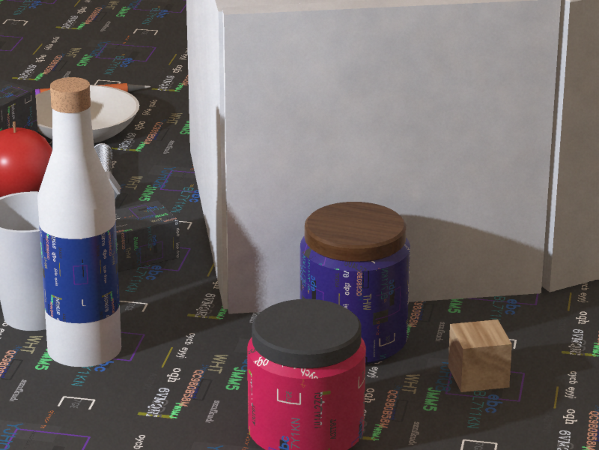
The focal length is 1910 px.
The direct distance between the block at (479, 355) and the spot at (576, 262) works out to 0.2 meters.
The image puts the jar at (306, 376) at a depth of 1.4 meters.
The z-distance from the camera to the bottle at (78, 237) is 1.5 meters.
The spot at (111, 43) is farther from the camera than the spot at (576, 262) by 0.5 meters.
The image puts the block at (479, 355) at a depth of 1.5 meters.
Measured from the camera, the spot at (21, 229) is 1.6 meters away.
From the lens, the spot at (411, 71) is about 1.5 meters away.
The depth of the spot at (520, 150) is 1.6 meters.
